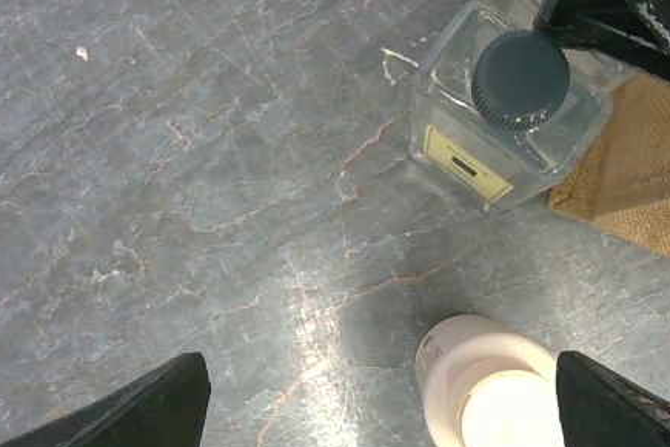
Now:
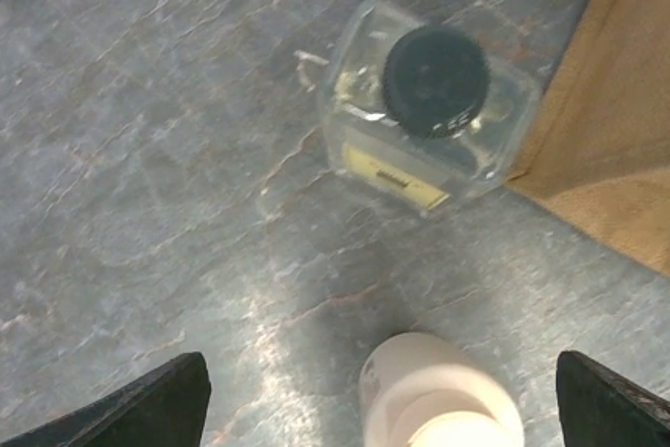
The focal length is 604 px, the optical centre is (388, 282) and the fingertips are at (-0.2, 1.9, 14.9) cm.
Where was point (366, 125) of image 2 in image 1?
[455, 109]
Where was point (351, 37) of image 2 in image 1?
[455, 30]
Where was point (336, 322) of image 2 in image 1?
[399, 300]
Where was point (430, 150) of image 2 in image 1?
[506, 141]
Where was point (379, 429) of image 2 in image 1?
[438, 391]
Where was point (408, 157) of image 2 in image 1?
[485, 146]
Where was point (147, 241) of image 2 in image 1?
[233, 211]
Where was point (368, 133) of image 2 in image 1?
[455, 116]
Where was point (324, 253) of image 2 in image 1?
[392, 235]
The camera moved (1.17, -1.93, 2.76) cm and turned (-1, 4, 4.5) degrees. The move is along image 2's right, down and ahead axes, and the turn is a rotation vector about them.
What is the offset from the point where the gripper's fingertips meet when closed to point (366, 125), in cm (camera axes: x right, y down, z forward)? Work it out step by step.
Same point in image 1: (455, 109)
Lens distortion: small
With the camera's turn undone = (455, 109) rotated by (1, -4, -4.5) degrees = (399, 95)
Parallax in x = 399 - 366 = 33 px
Pixels from centre = 399 - 388 = 11 px
Depth = (focal length * move right - pixels from centre * move ahead) / parallax = (604 * 1.17 - 11 * 2.76) / 33 = (706.68 - 30.36) / 33 = 676.32 / 33 = 20.5 cm
Right of the camera = (x - centre x) * depth / focal length = (366 - 388) * 20.5 / 604 = -0.7 cm
Down from the camera = (y - centre y) * depth / focal length = (125 - 282) * 20.5 / 604 = -5.3 cm
Offset = (right, down, depth) - fingertips = (-0.7, -5.3, 20.5) - (-0.2, 1.9, 14.9) = (-0.5, -7.2, 5.6) cm
Between the fingers? no
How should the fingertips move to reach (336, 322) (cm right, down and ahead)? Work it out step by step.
Same point in image 1: (399, 300)
Lens distortion: small
With the camera's turn undone = (399, 300) rotated by (1, -4, -4.5) degrees = (358, 290)
Parallax in y = 290 - 322 = -32 px
Pixels from centre = 290 - 282 = 8 px
Depth = (focal length * move down - pixels from centre * move ahead) / parallax = (604 * (-1.93) - 8 * 2.76) / (-32) = (-1165.72 - 22.08) / (-32) = -1187.8 / (-32) = 37.1 cm
Right of the camera = (x - centre x) * depth / focal length = (336 - 388) * 37.1 / 604 = -3.2 cm
Down from the camera = (y - centre y) * depth / focal length = (322 - 282) * 37.1 / 604 = 2.5 cm
Offset = (right, down, depth) - fingertips = (-3.2, 2.5, 37.1) - (-0.2, 1.9, 14.9) = (-3.0, 0.6, 22.2) cm
Between the fingers? no
